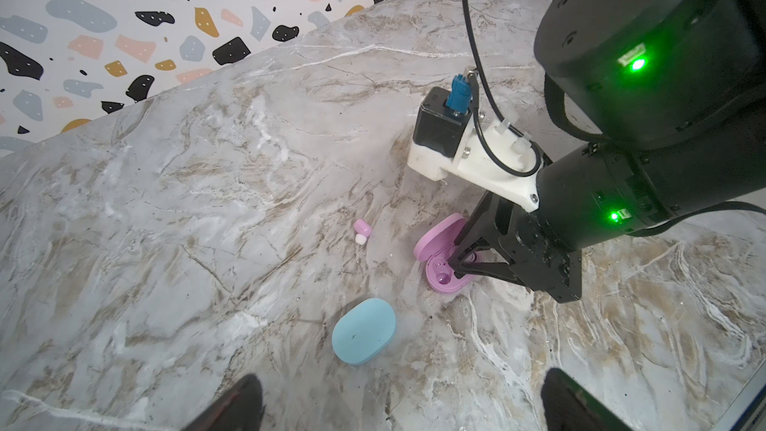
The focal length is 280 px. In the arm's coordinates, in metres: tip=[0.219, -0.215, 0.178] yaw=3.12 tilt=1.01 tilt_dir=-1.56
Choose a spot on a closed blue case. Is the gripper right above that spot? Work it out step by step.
Closed blue case: pixel (364, 331)
Where the gripper would land: (406, 405)
Error right in the picture: about -0.035 m
Error up in the picture: about 0.051 m
Picture right, in the arm's axes = (cos(yaw), sin(yaw)) = (cos(3.12), sin(3.12)) = (-1.000, 0.022)
Picture up, in the arm's axes = (-sin(yaw), cos(yaw)) = (-0.022, -1.000)
Move = error right * picture right + error up * picture up = -0.035 * (-1.000, 0.022) + 0.051 * (-0.022, -1.000) = (0.034, -0.052) m
New position = tip + move = (0.219, -0.215) + (0.034, -0.052) = (0.253, -0.267) m
Length of the move = sqrt(0.034^2 + (-0.052)^2) = 0.062 m
Lined up (within 0.02 m)? 0.062 >= 0.02, so no
